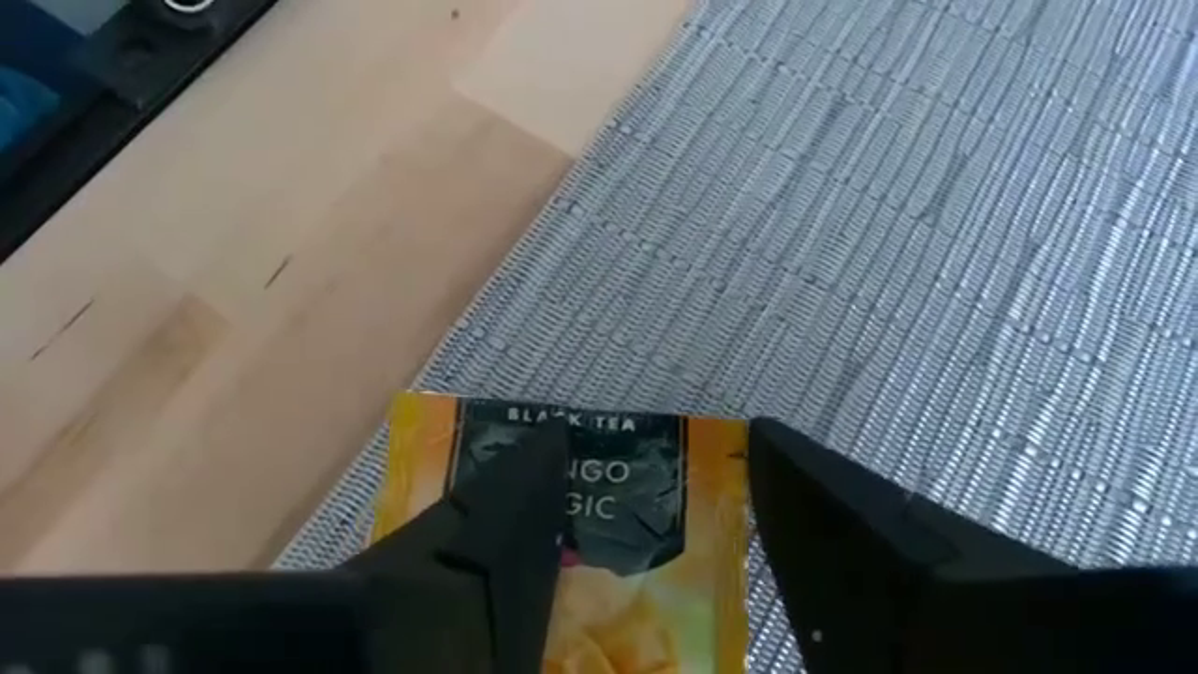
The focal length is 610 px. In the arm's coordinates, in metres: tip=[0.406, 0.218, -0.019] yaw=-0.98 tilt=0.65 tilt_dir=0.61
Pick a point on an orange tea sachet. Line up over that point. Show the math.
Orange tea sachet: at (609, 476)
Where the gripper would land: (668, 446)
Gap right in the picture ≈ -0.012 m
Gap up in the picture ≈ -0.005 m
Picture right, in the arm's axes = (cos(yaw), sin(yaw)) = (cos(-0.98), sin(-0.98)) = (0.557, -0.830)
Picture up, in the arm's axes = (-sin(yaw), cos(yaw)) = (0.830, 0.557)
Move = gap right × picture right + gap up × picture up = -0.012 × (0.557, -0.830) + (-0.005) × (0.830, 0.557) = (-0.011, 0.007) m
New position = tip + move = (0.406, 0.218) + (-0.011, 0.007) = (0.395, 0.225) m
Length of the move = √((-0.011)² + 0.007²) = 0.013 m
Lined up before the move (within 0.02 m)? 0.013 < 0.02, so yes
